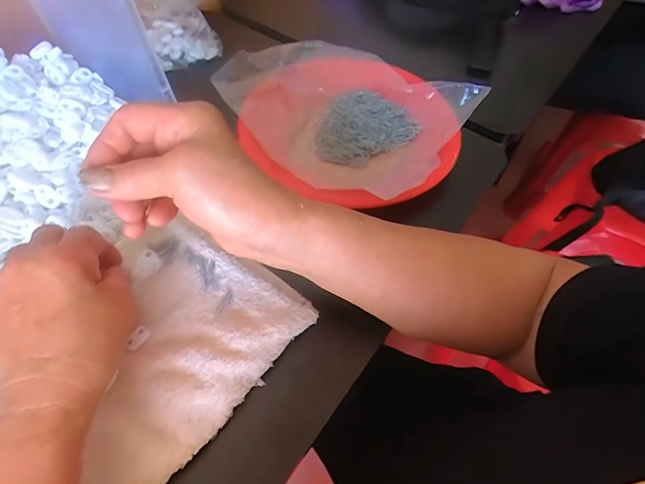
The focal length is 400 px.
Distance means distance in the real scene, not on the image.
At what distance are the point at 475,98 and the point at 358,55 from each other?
158mm

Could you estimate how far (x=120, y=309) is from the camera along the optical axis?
0.244 meters

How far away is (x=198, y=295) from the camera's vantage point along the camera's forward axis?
0.320 metres

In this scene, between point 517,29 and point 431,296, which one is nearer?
point 431,296

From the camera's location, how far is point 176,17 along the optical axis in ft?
1.674

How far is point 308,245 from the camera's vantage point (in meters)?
0.254

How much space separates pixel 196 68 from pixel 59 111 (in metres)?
0.196

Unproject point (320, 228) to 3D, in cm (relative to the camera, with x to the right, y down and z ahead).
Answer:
(-0.1, -0.8, 25.1)

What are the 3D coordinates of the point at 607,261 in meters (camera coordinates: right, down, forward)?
(0.482, 0.032, 0.676)

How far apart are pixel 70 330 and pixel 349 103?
36.7cm

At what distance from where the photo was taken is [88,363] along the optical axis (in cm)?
22.0

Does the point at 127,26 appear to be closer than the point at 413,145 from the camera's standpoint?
Yes

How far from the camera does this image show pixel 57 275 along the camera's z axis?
0.224m

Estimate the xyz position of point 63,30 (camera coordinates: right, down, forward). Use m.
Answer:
(-0.252, -0.205, 0.390)

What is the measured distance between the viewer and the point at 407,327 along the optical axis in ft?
0.996

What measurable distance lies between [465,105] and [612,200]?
49.8cm

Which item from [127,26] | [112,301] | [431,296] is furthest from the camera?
[127,26]

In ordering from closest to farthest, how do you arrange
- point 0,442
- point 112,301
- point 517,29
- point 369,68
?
point 0,442 → point 112,301 → point 369,68 → point 517,29

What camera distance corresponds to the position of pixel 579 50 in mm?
772

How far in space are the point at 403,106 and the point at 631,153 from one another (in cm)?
63.3

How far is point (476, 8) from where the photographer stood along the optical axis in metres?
0.678

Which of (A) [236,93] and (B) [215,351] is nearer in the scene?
(B) [215,351]

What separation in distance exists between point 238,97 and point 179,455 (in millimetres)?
330
